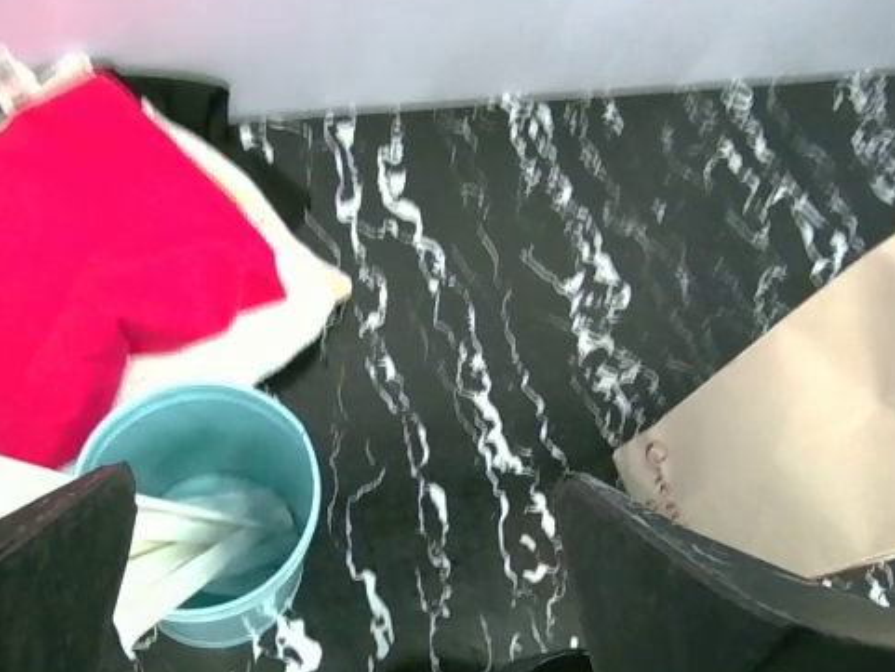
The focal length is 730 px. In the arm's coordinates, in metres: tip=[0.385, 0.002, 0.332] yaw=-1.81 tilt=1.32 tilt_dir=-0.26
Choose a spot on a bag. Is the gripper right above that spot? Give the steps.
Bag: pixel (808, 456)
Going straight down, the gripper lands at: (295, 659)
Error right in the picture: about 0.229 m
Error up in the picture: about 0.075 m
Picture right, in the arm's axes = (cos(yaw), sin(yaw)) = (cos(-1.81), sin(-1.81)) = (-0.237, -0.972)
Picture up, in the arm's axes = (-sin(yaw), cos(yaw)) = (0.972, -0.237)
Move = error right * picture right + error up * picture up = 0.229 * (-0.237, -0.972) + 0.075 * (0.972, -0.237) = (0.019, -0.240) m
Target = tip + move = (0.385, 0.002) + (0.019, -0.240) = (0.404, -0.238) m
Length of the move = sqrt(0.019^2 + (-0.240)^2) = 0.241 m
Lined up (within 0.02 m)? 0.241 >= 0.02, so no
